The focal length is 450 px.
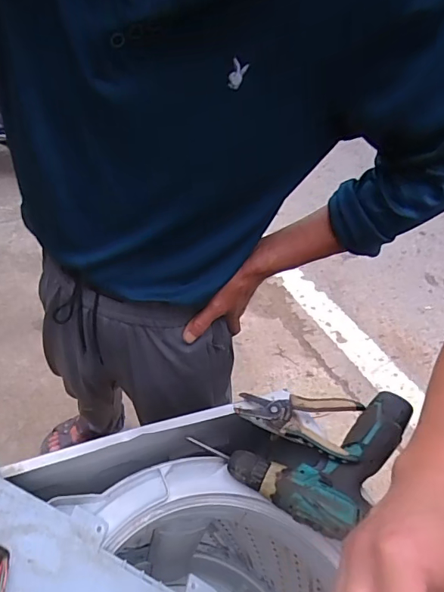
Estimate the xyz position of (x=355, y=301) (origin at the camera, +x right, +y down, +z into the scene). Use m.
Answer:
(0.590, 0.043, 2.060)

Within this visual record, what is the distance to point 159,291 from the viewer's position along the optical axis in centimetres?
53.9

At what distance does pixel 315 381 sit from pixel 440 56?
56.31 inches

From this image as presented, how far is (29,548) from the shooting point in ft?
1.34

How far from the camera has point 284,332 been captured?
1.91 metres

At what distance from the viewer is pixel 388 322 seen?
1980 millimetres

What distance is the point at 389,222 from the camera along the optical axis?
0.50m

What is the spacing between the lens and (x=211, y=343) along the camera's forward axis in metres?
0.59

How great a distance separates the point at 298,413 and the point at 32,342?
1.35 m

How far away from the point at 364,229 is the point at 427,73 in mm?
163

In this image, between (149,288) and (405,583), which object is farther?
(149,288)

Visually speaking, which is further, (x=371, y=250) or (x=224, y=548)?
(x=224, y=548)

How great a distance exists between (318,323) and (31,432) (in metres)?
1.23

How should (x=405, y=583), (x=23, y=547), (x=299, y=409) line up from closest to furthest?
(x=405, y=583) → (x=23, y=547) → (x=299, y=409)

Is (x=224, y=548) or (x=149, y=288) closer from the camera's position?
(x=149, y=288)

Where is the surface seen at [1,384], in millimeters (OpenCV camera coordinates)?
(-769, 313, 1482)

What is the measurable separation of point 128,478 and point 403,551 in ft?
1.18

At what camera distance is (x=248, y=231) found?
0.52m

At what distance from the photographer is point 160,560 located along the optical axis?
2.537 feet

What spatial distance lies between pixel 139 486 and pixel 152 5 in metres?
0.48

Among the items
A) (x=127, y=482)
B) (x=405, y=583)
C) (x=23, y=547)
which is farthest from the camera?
(x=127, y=482)

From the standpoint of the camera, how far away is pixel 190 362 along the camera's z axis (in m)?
0.60

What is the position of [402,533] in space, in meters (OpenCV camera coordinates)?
(0.109, 0.145, 0.263)
